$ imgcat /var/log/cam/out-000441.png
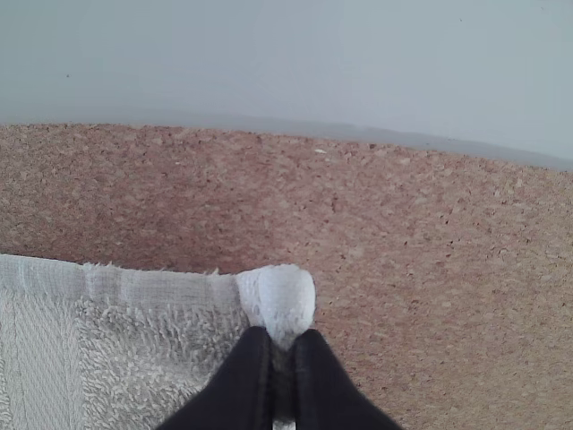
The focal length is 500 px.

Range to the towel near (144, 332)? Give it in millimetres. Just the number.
106
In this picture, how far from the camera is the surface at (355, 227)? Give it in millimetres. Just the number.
104
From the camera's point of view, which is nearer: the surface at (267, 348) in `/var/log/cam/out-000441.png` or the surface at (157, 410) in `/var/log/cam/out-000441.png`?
surface at (267, 348) in `/var/log/cam/out-000441.png`
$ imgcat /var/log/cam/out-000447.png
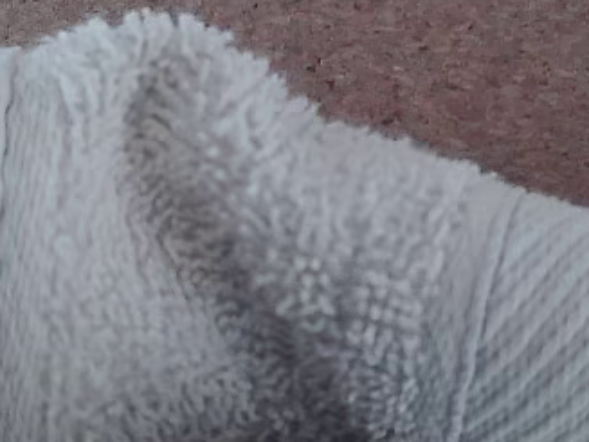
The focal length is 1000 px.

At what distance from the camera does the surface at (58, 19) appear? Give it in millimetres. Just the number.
135
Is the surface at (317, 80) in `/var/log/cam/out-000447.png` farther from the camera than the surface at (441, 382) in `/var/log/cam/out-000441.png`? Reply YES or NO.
YES
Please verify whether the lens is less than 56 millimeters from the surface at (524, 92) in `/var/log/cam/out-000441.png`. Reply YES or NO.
NO
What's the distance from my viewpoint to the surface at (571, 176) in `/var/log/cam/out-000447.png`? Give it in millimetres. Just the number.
116
